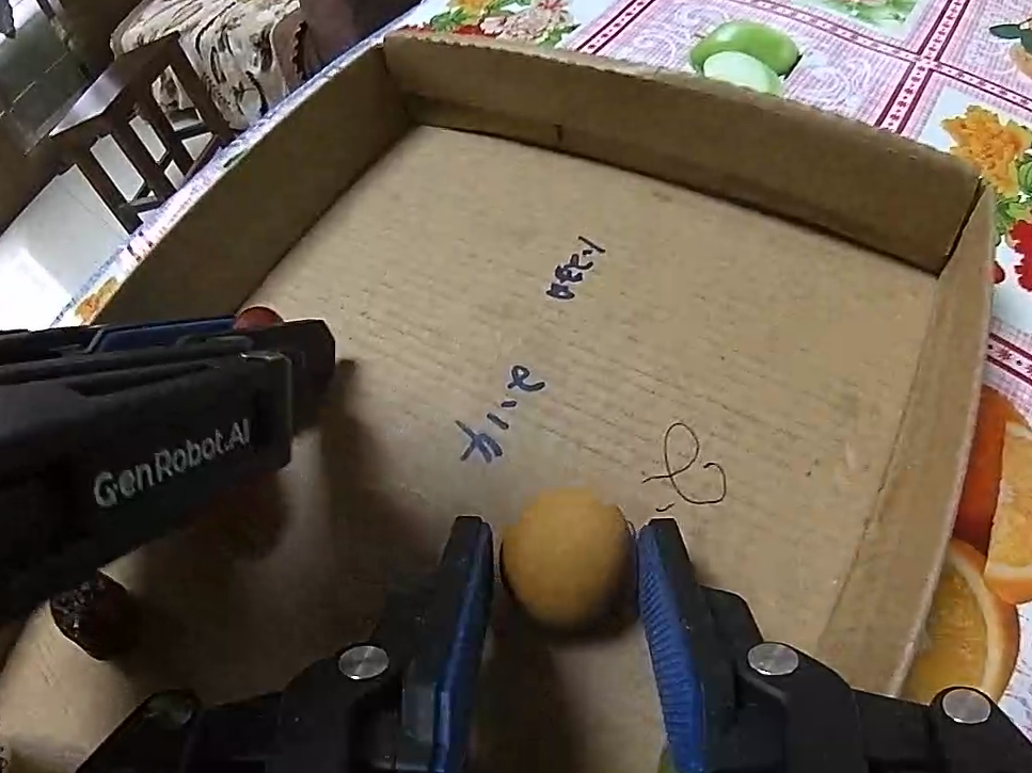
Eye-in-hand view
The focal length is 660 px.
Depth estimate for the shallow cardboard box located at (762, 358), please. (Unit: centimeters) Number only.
15.4
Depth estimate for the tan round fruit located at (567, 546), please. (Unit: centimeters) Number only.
11.2
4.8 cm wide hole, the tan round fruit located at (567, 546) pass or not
yes
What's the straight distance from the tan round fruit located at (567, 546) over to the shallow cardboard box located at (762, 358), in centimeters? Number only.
7.2
